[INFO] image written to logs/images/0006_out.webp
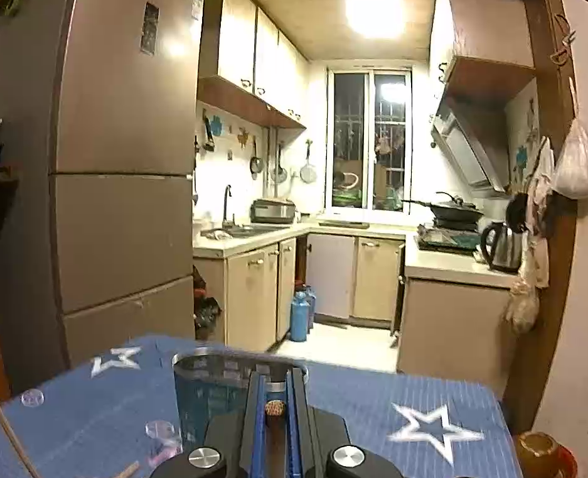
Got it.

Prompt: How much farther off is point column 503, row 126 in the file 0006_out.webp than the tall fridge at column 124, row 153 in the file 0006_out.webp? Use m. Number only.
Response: 0.90

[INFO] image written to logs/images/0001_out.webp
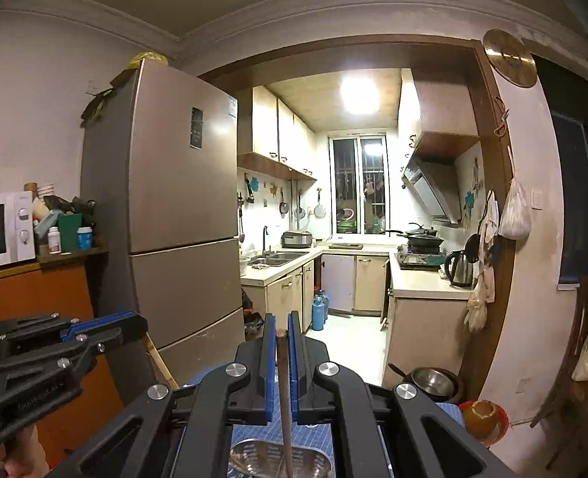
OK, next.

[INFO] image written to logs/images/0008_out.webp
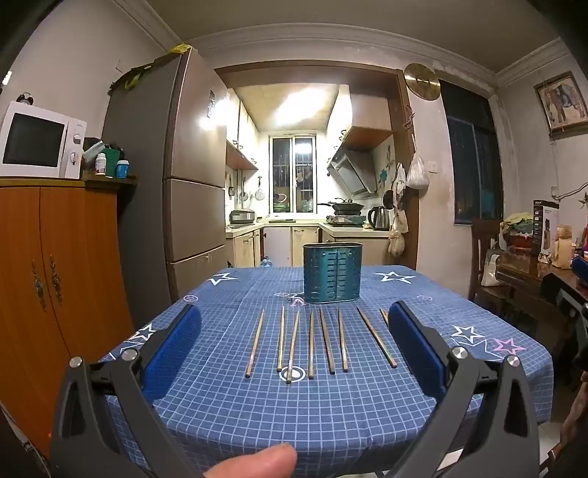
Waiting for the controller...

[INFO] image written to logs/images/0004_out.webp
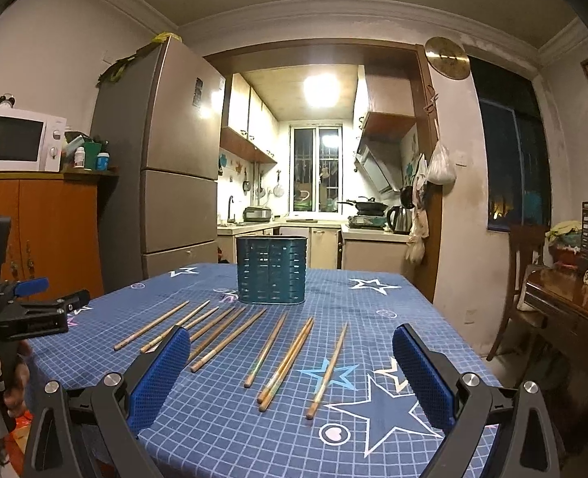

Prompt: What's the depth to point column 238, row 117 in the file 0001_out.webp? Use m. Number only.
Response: 1.76

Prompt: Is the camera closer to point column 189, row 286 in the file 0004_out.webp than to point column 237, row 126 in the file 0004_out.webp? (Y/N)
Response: Y

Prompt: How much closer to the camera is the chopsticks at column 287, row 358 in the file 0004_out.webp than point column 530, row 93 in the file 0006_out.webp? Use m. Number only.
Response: 1.15

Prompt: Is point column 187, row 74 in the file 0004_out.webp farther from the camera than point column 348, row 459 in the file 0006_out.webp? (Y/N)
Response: Y

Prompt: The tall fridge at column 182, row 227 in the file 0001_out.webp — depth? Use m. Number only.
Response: 0.86

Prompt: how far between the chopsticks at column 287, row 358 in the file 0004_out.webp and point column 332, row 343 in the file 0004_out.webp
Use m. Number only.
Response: 0.09

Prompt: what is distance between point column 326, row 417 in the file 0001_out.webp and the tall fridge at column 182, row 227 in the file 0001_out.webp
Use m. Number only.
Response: 0.90

